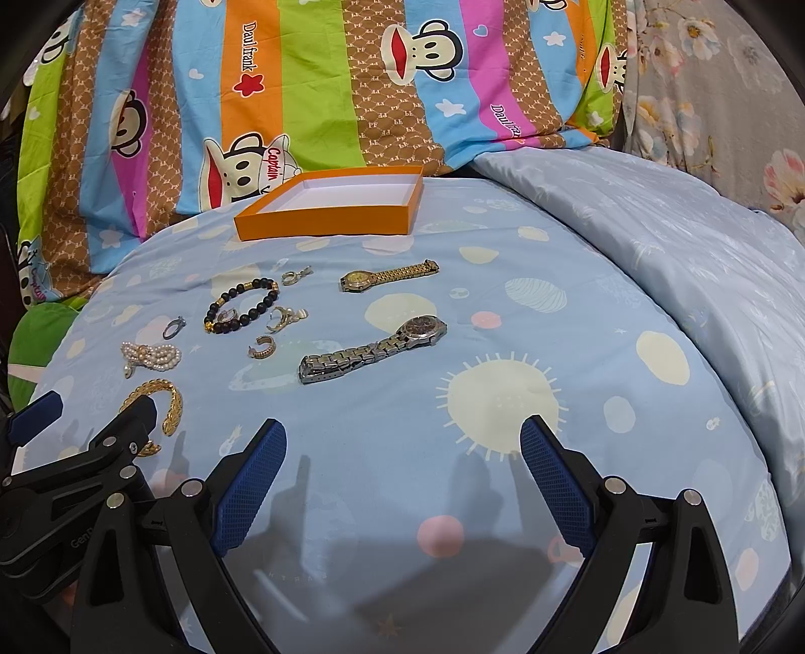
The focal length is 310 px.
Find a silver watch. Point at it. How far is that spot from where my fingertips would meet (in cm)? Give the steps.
Where the fingertips would meet: pixel (406, 424), depth ≈ 12.9 cm
Silver watch: pixel (373, 350), depth ≈ 18.2 cm
Ahead = object depth - fingertip depth = 18.2 - 12.9 = 5.3 cm
Right of the fingertips ≈ -1.9 cm
Down from the fingertips ≈ -3.0 cm
Distance = √(ahead² + right² + down²) = √(5.3² + (-1.9)² + (-3.0)²) = 6.4 cm
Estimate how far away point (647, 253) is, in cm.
21.9
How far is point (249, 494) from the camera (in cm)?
7.7
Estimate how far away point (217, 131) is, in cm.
43.2
